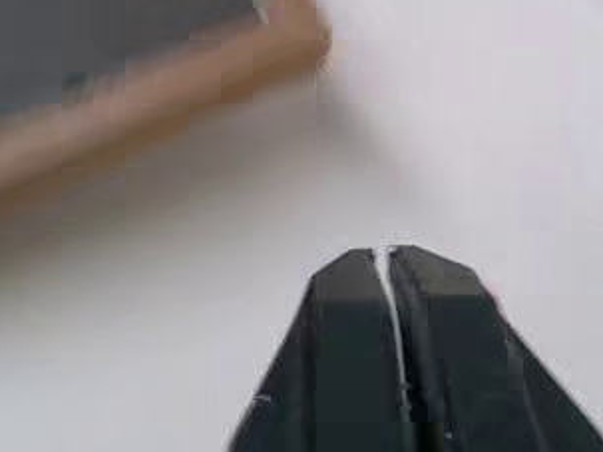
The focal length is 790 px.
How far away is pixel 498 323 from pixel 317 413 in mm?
21

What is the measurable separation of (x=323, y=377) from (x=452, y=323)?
14mm

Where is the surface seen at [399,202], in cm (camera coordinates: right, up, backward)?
(2.1, 0.5, -17.1)

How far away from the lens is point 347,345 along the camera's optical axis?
72 millimetres

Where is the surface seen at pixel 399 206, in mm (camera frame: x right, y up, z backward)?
(21, 4, -171)

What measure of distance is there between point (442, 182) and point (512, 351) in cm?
10.6

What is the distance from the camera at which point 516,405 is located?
66mm

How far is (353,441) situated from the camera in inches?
2.48

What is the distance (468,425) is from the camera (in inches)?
2.52

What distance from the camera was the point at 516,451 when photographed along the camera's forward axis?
0.063 m

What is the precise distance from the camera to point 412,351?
0.072m

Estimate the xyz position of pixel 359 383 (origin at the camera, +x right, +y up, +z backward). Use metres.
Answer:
(0.005, -0.013, -0.068)

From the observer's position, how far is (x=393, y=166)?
17.5cm

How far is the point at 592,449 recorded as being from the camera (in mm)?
65

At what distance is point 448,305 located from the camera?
7.6 cm
